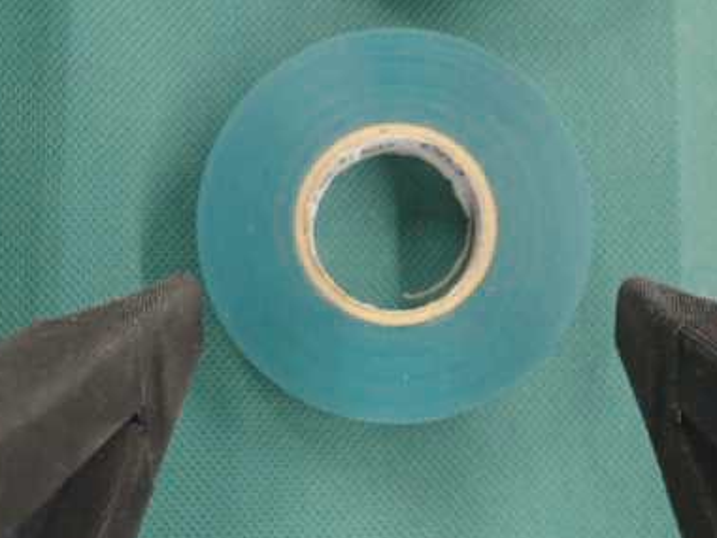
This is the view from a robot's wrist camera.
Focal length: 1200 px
Which is more close to camera, the spot at pixel (363, 357) or the spot at pixel (119, 437)? Answer in JSON.
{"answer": "spot at pixel (119, 437)"}
What is the depth value of the teal roll at (395, 218) in inches? Answer in JSON.
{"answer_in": 9.2}
The spot at pixel (697, 29) from the teal roll at (395, 218), distance in inches? Answer in JSON.
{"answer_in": 2.8}
How far is the spot at pixel (625, 389) from where the picture was taken in inches? Answer in JSON.
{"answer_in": 9.2}
What depth does the camera see the spot at pixel (697, 29) at in inches? Answer in JSON.
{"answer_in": 9.4}
If I'm looking through this camera, how far away is the spot at pixel (544, 210) in inches? Answer in JSON.
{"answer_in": 8.6}
So is the spot at pixel (334, 321) further from the camera than 20in, would you say? Answer in JSON.
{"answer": false}
